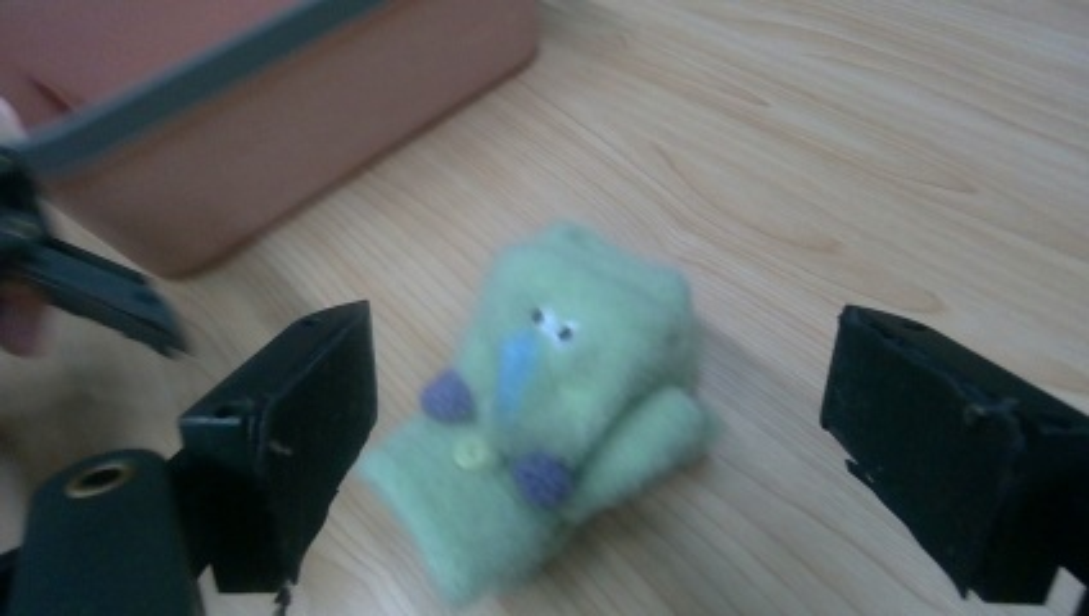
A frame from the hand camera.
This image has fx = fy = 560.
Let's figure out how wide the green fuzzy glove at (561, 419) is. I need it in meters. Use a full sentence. The real-world width of the green fuzzy glove at (561, 419) is close to 0.073m.
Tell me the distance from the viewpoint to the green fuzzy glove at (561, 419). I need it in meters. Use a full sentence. The green fuzzy glove at (561, 419) appears at a camera distance of 0.159m.
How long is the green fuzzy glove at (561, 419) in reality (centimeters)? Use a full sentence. A ruler laid along the green fuzzy glove at (561, 419) would read about 10.7cm.
